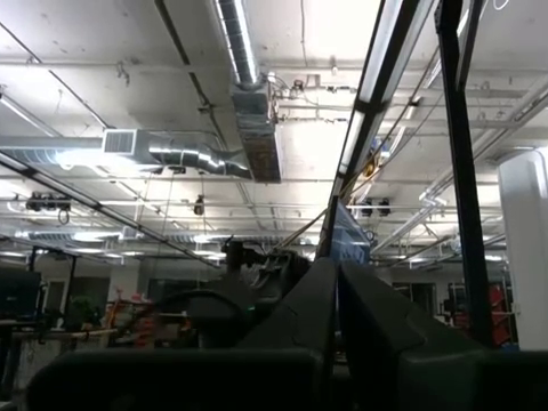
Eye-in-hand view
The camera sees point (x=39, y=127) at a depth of 12.9 feet.
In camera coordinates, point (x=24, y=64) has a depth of 10.2 feet.
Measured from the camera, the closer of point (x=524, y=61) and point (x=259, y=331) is point (x=259, y=331).
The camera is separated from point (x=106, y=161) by 12.2 feet.
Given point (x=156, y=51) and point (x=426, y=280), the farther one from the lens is point (x=426, y=280).
